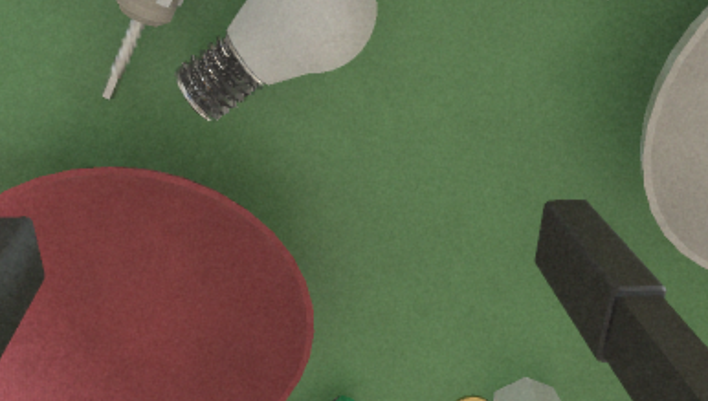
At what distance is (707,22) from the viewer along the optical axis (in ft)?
0.704

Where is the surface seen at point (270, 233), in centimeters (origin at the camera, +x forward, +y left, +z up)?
(23.8, 3.4, -1.2)

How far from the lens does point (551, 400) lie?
0.345 meters

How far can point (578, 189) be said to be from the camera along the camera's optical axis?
29.0 cm

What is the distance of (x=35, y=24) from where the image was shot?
21.4 centimetres

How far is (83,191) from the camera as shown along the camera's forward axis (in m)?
0.241

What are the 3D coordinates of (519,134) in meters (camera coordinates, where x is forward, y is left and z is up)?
(0.270, -0.071, 0.031)

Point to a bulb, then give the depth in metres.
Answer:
(285,30), 0.187 metres

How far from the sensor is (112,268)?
274mm

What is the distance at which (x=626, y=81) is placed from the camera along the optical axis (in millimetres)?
263

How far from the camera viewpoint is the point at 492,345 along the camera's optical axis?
335mm

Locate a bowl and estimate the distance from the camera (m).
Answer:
(145, 315), 0.291 m
